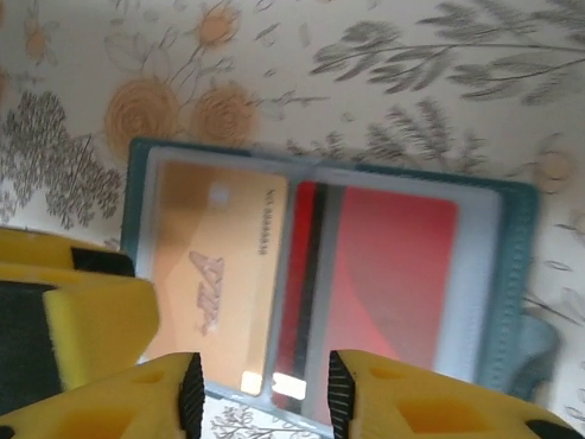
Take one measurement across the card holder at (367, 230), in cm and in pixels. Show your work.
Actual size ≈ 9.8 cm
Edge pixels: (321, 431), (352, 164)
Size in pixels = √((352 − 321)² + (431 − 164)²) = 269 px
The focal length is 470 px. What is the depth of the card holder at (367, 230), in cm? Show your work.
Distance = focal length × actual size / size in pixels = 470 × 9.8 / 269 = 17.1 cm
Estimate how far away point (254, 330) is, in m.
0.177
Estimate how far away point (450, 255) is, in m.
0.147
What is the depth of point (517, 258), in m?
0.144
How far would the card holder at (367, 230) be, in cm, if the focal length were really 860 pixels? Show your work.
Distance = focal length × actual size / size in pixels = 860 × 9.8 / 269 = 31.3 cm
